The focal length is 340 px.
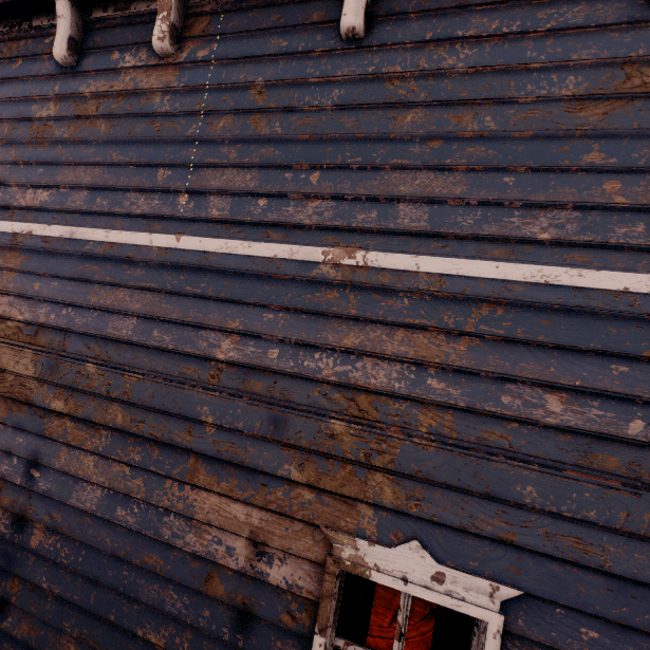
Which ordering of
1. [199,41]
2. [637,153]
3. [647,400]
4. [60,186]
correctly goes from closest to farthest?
[647,400]
[637,153]
[199,41]
[60,186]

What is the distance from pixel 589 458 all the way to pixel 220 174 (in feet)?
9.56

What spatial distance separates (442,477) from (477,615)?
27.0 inches

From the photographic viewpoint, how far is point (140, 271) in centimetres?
262

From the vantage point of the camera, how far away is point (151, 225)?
2640 mm

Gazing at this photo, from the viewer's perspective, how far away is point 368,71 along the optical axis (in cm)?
231

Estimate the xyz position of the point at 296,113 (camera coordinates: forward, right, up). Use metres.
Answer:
(2.43, -0.21, 1.51)

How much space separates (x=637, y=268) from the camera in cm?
179

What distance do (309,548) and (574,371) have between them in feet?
5.97

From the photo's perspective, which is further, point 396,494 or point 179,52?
point 179,52

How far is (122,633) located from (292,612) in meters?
1.31

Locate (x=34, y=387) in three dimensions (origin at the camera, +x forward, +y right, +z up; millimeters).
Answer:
(2761, -2411, -519)

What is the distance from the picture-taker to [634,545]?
5.47 feet

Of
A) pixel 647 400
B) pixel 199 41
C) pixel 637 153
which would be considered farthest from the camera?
pixel 199 41

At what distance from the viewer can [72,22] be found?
2991 mm

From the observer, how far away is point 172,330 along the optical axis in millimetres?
2485

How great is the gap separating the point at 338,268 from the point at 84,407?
7.37 ft

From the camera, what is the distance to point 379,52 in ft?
7.61

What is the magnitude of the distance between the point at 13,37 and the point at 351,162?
386 centimetres

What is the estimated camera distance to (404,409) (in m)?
2.02

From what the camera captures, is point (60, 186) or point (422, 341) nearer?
point (422, 341)

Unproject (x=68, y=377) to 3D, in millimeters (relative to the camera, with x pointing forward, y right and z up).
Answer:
(2664, -2052, -424)

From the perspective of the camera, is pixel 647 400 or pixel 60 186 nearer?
pixel 647 400
